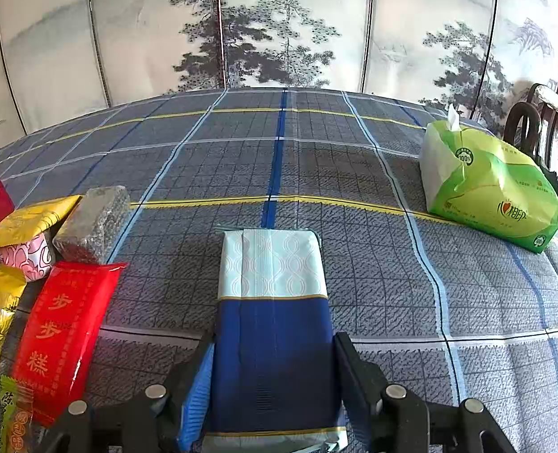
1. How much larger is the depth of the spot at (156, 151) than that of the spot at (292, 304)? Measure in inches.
around 6.1 in
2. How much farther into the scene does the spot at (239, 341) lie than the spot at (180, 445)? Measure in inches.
around 2.0 in
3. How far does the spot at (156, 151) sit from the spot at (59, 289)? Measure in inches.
around 7.5 in
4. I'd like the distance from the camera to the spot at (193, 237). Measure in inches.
around 6.8 in
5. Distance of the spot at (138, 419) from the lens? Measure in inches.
around 2.1 in
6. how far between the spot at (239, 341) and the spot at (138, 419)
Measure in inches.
around 2.1 in
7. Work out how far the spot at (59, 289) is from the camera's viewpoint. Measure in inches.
around 4.9 in
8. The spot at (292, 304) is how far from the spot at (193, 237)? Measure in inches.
around 3.5 in
